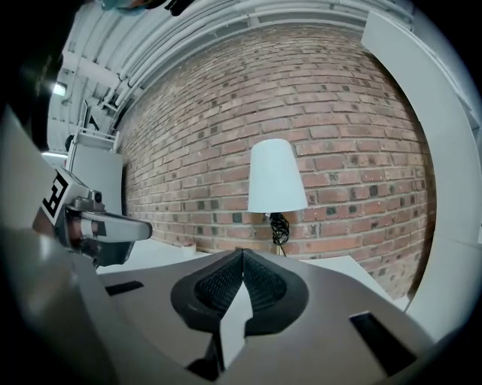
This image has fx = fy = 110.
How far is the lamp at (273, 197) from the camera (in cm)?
25.9
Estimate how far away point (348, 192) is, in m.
0.31
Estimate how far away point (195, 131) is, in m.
0.54
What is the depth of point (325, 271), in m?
0.06
